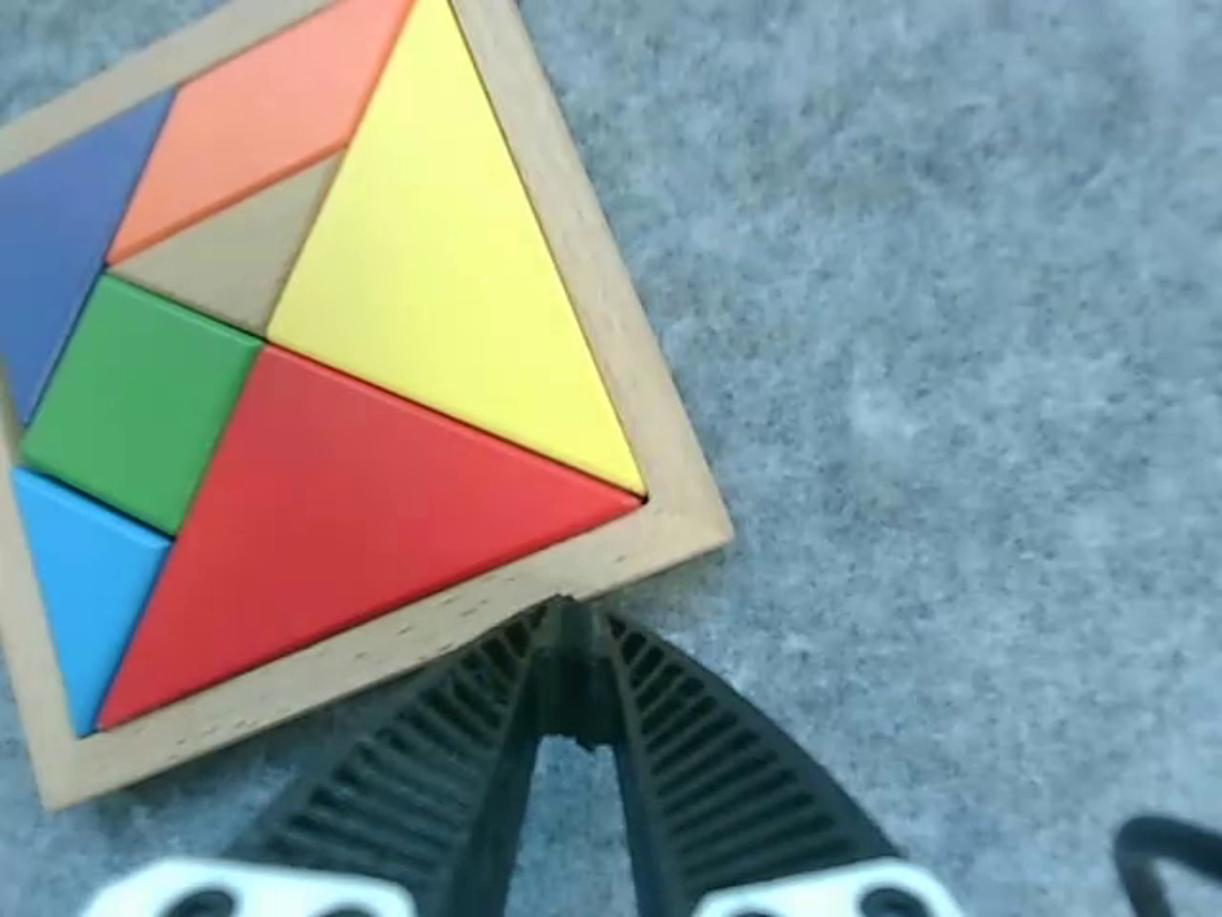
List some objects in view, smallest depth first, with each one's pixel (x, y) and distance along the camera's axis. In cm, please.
1. red triangle block: [329, 503]; 13.7 cm
2. yellow triangle block: [426, 274]; 13.9 cm
3. wooden tangram puzzle: [329, 352]; 13.9 cm
4. dark blue triangle block: [96, 568]; 14.2 cm
5. tan wooden triangle block: [233, 264]; 14.4 cm
6. green square block: [136, 405]; 14.4 cm
7. orange parallelogram block: [294, 100]; 14.7 cm
8. dark blue triangle block: [62, 211]; 15.2 cm

